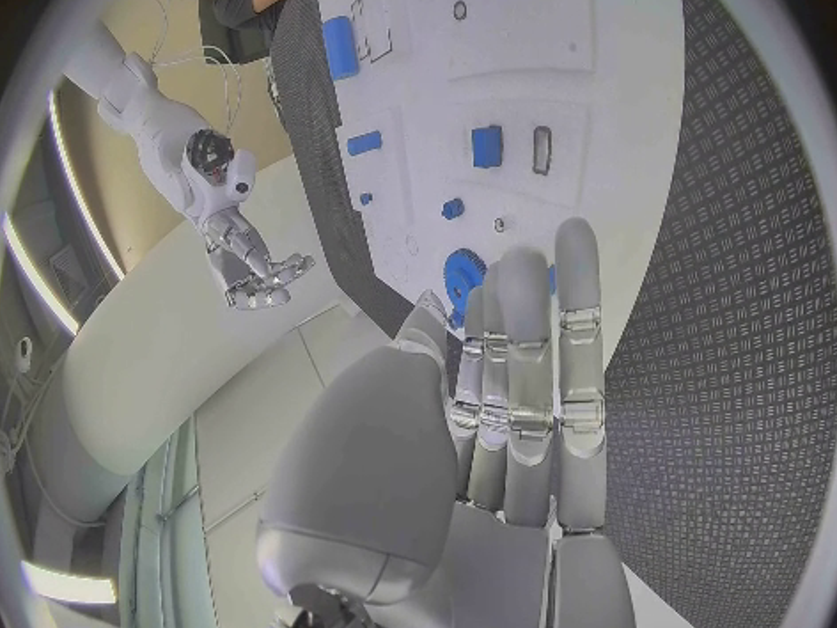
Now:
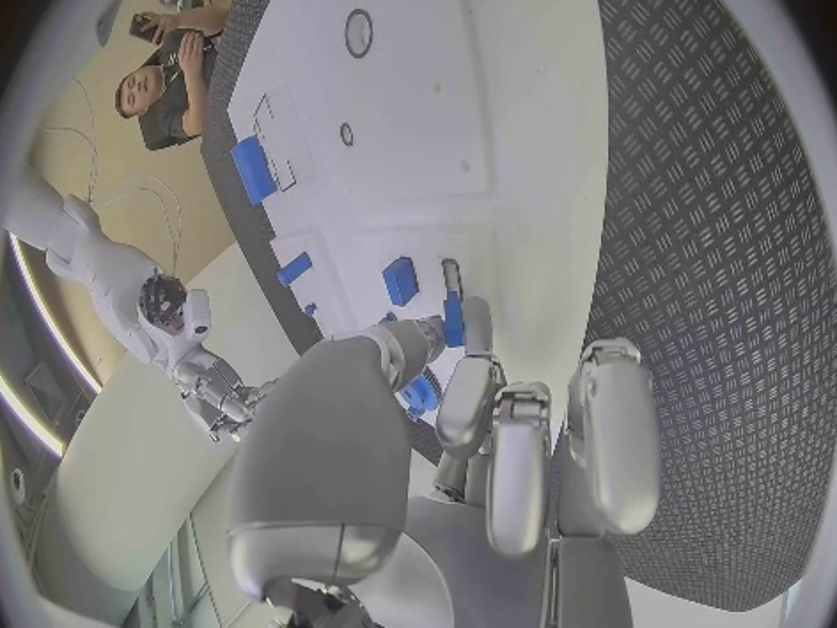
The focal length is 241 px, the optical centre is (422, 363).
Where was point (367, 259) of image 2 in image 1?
[449, 132]
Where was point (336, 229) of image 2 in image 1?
[420, 105]
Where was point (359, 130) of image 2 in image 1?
[473, 8]
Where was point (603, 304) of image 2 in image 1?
[678, 202]
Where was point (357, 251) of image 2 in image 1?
[439, 126]
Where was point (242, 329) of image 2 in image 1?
[275, 245]
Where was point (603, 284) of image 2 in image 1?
[679, 183]
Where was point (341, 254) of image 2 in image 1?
[419, 132]
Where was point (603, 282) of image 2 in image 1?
[679, 181]
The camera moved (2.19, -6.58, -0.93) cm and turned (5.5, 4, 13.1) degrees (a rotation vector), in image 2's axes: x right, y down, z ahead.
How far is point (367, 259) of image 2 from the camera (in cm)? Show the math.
Match in image 1: (449, 132)
Lens distortion: too large to triangulate
Depth ≈ 18.4 cm
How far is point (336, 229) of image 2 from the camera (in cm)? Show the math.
Match in image 1: (420, 105)
Lens distortion: too large to triangulate
Depth ≈ 19.0 cm
